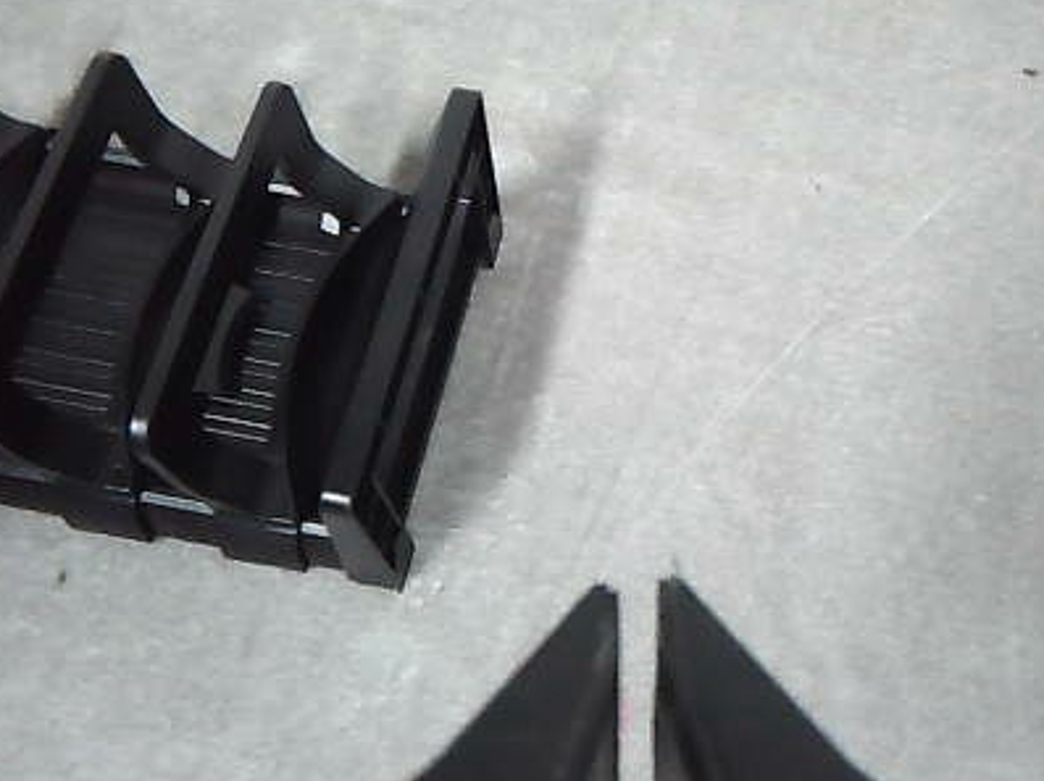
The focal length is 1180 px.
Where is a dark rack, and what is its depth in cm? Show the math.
Position in the image: (114, 327)
Edge pixels: (86, 527), (144, 89)
Size in pixels = sqrt((144 - 86)**2 + (527 - 89)**2) = 442 px
Actual size ~ 12.3 cm
Distance from the camera = focal length * actual size / size in pixels = 1180 * 12.3 / 442 = 32.8 cm
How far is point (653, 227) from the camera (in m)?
0.393
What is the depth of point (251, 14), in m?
0.423
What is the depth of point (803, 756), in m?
0.085
